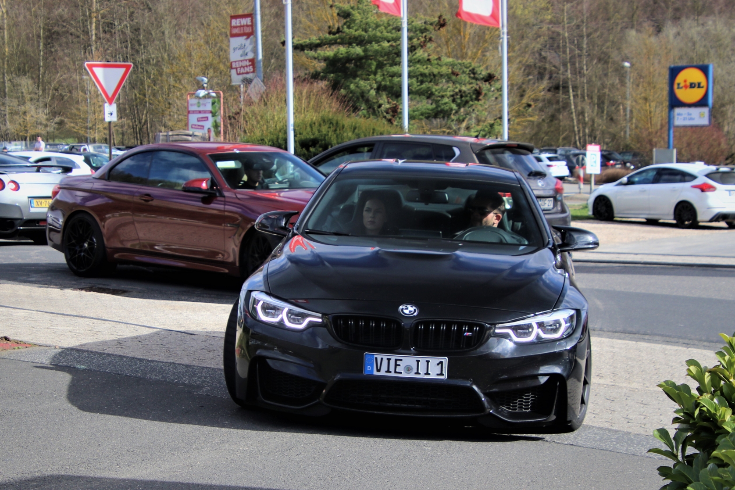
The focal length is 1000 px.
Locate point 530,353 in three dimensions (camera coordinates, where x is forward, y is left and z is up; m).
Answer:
(5.30, -0.86, -0.58)

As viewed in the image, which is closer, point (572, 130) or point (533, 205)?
point (533, 205)

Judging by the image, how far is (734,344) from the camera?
9.66ft

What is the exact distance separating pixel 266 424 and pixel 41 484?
4.96ft

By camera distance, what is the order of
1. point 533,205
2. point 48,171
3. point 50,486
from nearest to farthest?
1. point 50,486
2. point 533,205
3. point 48,171

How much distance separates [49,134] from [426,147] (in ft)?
174

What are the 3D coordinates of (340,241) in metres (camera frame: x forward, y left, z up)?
(6.31, 0.17, 0.02)

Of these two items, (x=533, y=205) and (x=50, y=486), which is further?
(x=533, y=205)

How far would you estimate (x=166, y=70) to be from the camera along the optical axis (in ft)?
174

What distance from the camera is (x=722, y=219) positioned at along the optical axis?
24.9 metres

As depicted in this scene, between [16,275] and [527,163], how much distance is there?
24.0 ft

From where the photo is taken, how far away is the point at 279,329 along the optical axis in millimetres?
5445

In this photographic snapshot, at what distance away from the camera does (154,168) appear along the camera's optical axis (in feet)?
38.2

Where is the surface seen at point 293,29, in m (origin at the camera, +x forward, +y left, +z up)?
(56.10, 4.16, 12.16)

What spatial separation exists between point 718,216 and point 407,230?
65.5 feet

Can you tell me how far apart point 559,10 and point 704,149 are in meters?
20.4

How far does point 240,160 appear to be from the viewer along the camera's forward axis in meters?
11.6

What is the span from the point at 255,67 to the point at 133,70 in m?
38.9

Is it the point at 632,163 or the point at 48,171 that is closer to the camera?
the point at 48,171

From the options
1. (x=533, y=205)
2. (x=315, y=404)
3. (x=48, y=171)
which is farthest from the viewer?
(x=48, y=171)

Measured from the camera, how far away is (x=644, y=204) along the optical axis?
2586 cm

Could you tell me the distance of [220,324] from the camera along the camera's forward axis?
9.01 m

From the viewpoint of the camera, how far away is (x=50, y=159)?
25569mm
